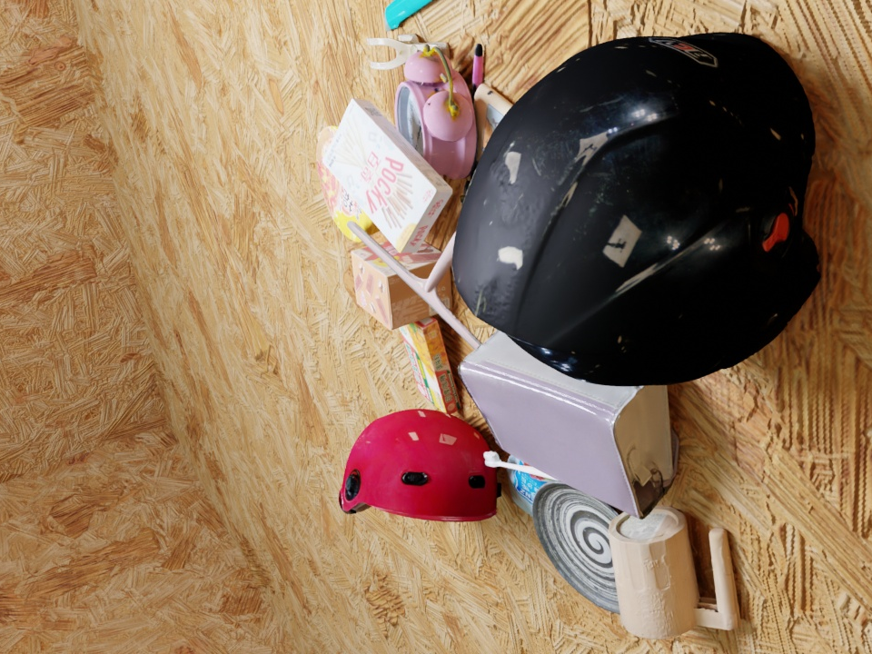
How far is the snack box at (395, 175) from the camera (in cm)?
87.9
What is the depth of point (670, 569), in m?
0.78
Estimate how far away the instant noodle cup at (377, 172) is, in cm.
100.4
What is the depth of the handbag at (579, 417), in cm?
82.8
